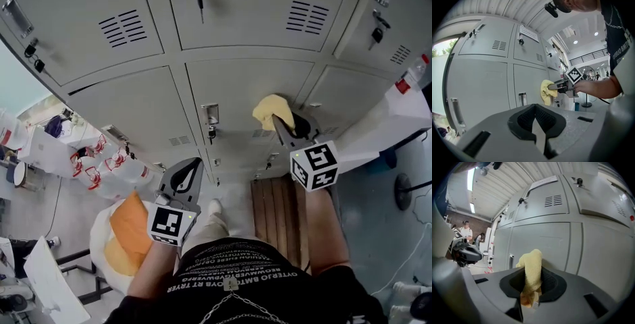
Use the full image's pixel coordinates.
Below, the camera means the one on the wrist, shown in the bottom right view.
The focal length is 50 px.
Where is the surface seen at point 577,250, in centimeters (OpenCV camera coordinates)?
(10.3, 2.0, 8.9)

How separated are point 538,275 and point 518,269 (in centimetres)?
3.7

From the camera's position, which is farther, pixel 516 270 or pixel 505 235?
pixel 505 235

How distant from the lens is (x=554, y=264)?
4.53 inches

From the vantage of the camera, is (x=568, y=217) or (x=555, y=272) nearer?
(x=555, y=272)

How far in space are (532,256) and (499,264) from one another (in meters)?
0.348

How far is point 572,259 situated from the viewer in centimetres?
9.3

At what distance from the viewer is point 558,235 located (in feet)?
0.394

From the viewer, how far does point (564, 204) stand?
11.7 centimetres

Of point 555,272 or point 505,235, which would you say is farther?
point 505,235

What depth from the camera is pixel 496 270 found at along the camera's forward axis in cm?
32.1

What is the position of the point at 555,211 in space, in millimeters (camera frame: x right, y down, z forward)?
(70, -103, 133)

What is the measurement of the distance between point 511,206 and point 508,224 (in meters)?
0.192

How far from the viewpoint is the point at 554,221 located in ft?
0.433

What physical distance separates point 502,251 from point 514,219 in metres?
0.222

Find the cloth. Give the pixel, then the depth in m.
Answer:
[532,269], 0.080 m

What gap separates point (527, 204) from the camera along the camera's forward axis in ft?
0.721

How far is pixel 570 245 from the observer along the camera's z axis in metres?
0.099
